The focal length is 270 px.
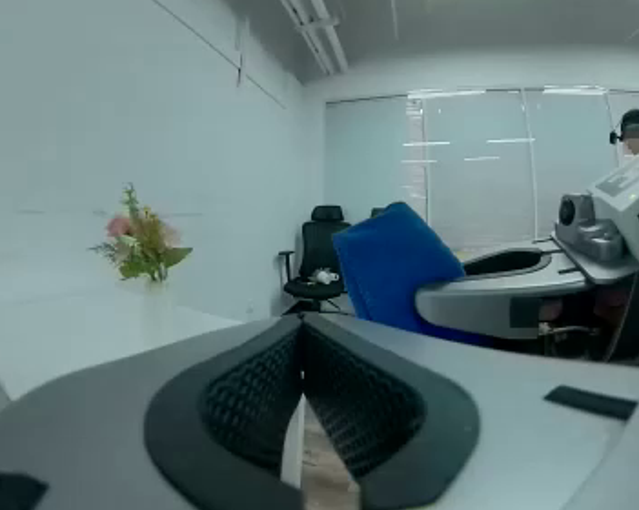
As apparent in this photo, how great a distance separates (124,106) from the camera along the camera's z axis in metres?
0.920

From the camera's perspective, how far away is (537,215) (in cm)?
231.7

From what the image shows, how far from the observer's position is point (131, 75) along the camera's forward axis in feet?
2.968

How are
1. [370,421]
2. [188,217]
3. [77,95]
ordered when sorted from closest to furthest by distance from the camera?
[370,421] < [77,95] < [188,217]

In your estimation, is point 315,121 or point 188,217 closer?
point 188,217

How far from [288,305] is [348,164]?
4.812 ft

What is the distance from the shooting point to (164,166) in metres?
1.205

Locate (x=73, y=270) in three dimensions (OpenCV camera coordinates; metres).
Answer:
(-0.926, 0.117, 0.859)

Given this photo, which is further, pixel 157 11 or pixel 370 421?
pixel 157 11

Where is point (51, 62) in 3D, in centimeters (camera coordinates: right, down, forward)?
(-98.2, -63.2, 57.4)

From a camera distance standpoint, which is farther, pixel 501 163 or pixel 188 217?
pixel 501 163

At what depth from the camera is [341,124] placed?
255.8 centimetres

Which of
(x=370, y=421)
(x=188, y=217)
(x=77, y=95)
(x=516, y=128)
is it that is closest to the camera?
(x=370, y=421)

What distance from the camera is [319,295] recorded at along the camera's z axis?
2323mm

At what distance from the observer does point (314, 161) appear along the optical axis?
8.649 ft

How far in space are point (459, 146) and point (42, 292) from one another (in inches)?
121.05

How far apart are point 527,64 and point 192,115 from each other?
10.214 ft

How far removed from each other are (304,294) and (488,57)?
2.870 meters

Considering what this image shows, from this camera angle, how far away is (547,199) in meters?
2.270

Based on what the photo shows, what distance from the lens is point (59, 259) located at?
796 mm

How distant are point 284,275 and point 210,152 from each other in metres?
1.340

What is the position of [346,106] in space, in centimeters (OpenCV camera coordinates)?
(30.4, -147.3, 251.5)

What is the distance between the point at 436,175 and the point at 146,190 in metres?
2.390
